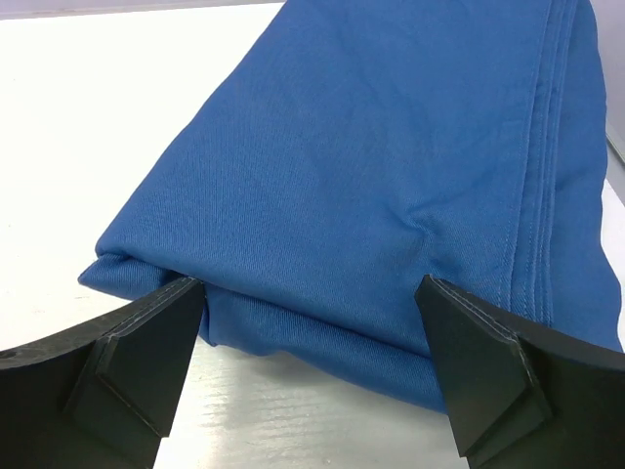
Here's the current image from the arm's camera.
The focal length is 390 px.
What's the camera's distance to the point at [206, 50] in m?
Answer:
0.33 m.
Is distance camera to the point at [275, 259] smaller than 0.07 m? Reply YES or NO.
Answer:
NO.
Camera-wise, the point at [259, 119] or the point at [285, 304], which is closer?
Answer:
The point at [285, 304].
